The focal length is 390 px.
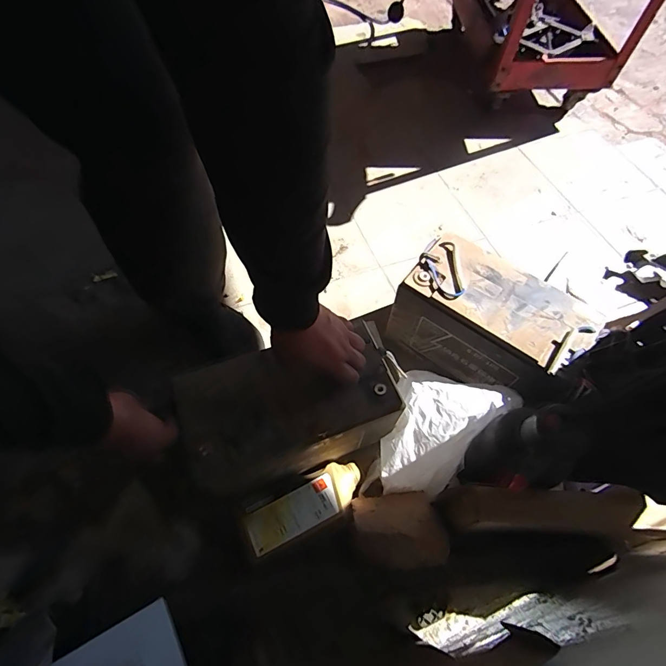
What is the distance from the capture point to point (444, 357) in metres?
0.772

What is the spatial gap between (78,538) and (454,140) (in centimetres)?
139.7

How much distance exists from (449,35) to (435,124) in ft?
1.450

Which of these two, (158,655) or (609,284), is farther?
(609,284)

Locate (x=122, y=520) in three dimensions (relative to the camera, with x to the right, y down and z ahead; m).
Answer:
(-0.367, 0.327, 0.681)

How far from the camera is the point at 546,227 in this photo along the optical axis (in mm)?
1087

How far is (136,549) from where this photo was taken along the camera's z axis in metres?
0.649

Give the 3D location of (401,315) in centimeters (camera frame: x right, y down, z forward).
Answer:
(13.5, -3.5, 77.0)

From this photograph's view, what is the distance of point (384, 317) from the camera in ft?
2.753

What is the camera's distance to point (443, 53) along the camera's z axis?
143.4 cm

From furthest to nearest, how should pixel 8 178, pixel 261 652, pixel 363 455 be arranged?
pixel 8 178 → pixel 363 455 → pixel 261 652

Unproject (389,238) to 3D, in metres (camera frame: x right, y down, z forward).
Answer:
(0.148, -0.250, 1.031)

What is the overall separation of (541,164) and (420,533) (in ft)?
3.702

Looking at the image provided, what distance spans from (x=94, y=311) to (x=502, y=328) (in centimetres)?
89.1

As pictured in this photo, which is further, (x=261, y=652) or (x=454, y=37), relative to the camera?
(x=454, y=37)

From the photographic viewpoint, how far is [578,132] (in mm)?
1254

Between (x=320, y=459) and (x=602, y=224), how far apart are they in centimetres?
99.2

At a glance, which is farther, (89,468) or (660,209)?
(660,209)

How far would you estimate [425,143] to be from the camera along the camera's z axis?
4.306 feet

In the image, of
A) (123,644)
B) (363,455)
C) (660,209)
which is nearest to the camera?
(123,644)

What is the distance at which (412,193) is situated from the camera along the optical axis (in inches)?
44.44

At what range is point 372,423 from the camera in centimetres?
59.9

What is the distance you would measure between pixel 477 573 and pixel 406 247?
2.361 feet
